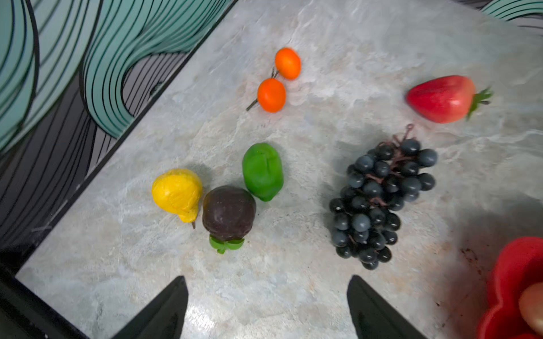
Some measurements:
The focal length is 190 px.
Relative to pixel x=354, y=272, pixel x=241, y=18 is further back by 5 inches.
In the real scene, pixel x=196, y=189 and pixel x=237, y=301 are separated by 5 inches, point to point.
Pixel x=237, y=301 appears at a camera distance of 9 inches.
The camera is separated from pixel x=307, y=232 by 9 inches.
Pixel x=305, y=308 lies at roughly 9 inches from the camera.
